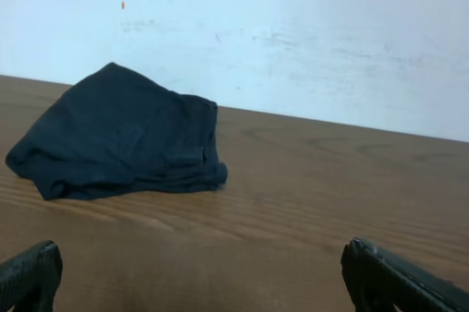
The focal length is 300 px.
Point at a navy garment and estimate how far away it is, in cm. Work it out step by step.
Location: (119, 140)
Edge pixels: (24, 136), (215, 122)
Size in the image = sqrt((215 - 24)^2 + (136 - 122)^2) = 192 px
Actual size: about 26.2 cm
Distance from the camera = focal length * actual size / size in the image = 300 * 26.2 / 192 = 40.9 cm
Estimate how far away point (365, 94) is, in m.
0.579
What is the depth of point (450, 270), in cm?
31.8
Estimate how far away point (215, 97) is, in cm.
60.7
